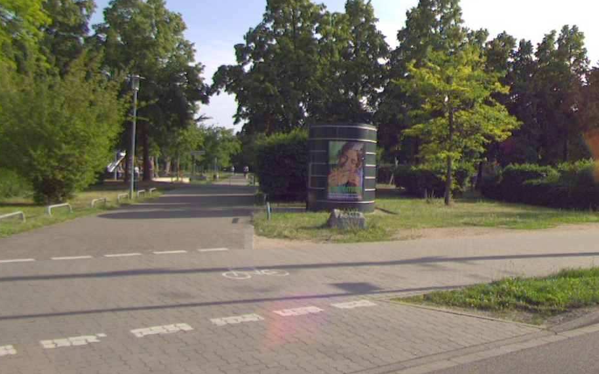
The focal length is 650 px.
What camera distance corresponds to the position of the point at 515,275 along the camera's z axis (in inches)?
340

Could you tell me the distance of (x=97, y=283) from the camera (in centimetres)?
798

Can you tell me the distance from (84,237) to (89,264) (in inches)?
132

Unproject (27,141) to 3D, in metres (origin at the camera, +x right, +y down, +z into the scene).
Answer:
(-8.32, -1.38, 22.10)

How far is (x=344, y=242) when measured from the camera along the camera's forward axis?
12.0 m

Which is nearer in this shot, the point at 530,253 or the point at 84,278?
the point at 84,278

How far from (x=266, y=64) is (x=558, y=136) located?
2010cm

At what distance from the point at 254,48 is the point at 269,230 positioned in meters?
29.5

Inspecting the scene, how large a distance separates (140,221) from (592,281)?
10908 mm

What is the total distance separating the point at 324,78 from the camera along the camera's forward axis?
4122 cm

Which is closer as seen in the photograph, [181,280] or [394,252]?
[181,280]

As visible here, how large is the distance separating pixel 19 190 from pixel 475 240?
20699 millimetres

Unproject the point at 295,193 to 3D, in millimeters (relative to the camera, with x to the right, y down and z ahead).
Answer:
(-85, 253, 25517)

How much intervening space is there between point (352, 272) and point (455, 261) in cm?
205

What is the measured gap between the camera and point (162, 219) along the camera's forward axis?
660 inches

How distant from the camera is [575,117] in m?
42.6

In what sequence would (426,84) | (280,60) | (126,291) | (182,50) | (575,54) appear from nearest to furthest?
(126,291)
(426,84)
(280,60)
(575,54)
(182,50)

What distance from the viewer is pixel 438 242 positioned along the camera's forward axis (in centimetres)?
1243

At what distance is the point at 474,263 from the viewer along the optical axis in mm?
9926

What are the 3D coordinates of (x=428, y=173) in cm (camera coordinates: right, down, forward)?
(687, -71, 3387)

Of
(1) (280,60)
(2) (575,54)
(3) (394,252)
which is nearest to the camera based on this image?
(3) (394,252)

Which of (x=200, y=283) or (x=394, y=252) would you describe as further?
(x=394, y=252)

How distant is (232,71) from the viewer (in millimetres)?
42394
